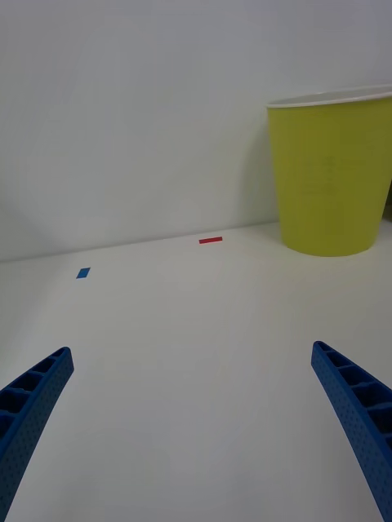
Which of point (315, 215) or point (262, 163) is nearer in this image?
point (315, 215)

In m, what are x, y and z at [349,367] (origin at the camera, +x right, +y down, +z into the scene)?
(0.060, 0.040, 0.123)

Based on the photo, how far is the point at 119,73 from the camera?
52.3 centimetres

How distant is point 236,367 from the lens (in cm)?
34.2

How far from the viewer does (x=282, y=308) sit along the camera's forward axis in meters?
0.420

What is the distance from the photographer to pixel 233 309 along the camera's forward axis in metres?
0.433

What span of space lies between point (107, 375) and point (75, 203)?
1.285 ft

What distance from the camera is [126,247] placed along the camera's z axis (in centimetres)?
66.9

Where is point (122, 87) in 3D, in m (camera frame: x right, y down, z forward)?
(-0.122, -0.294, 0.534)

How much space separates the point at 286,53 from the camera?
1.713 ft

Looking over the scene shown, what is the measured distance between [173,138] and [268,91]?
0.598 feet

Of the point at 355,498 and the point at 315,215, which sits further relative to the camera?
the point at 315,215

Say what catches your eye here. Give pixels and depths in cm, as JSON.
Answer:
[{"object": "light green bin", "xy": [331, 179], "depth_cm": 44.8}]

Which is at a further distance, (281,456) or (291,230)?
(291,230)

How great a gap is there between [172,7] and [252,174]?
0.296 meters

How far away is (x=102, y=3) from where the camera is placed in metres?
0.478

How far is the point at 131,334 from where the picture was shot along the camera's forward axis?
16.41 inches

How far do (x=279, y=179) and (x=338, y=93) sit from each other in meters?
0.194
